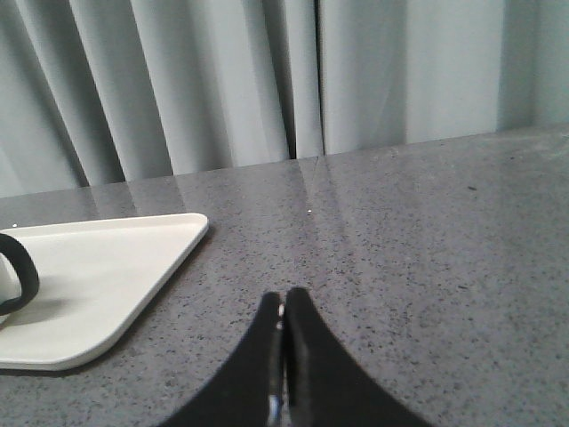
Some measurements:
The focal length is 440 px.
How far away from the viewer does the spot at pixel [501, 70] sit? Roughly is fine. Roughly 22 inches
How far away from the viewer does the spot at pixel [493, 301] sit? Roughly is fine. Roughly 11 inches
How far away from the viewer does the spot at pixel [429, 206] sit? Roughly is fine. Roughly 16 inches
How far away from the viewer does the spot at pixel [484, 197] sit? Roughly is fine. Roughly 16 inches
